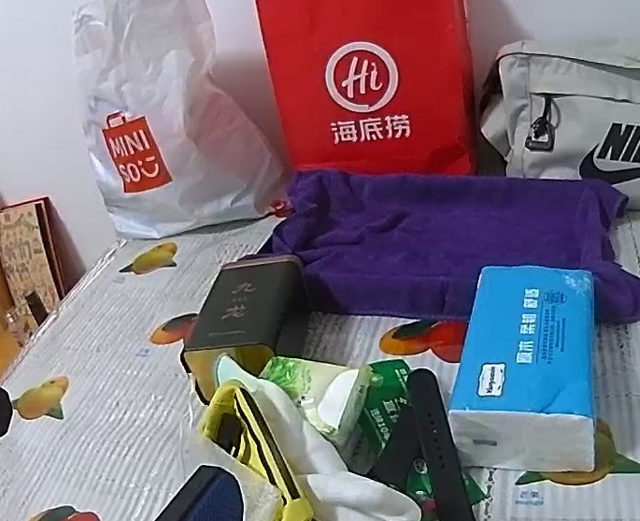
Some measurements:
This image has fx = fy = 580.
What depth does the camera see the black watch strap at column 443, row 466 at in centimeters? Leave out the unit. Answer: 33.6
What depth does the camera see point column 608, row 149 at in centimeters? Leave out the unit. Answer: 55.1
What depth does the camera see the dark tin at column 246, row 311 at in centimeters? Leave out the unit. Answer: 45.4
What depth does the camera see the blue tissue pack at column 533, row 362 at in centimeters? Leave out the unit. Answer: 33.6
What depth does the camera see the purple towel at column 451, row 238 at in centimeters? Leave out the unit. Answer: 58.9
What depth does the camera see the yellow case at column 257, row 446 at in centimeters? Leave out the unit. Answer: 32.4
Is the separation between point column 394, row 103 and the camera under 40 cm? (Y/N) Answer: N.
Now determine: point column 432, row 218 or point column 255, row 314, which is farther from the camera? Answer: point column 432, row 218
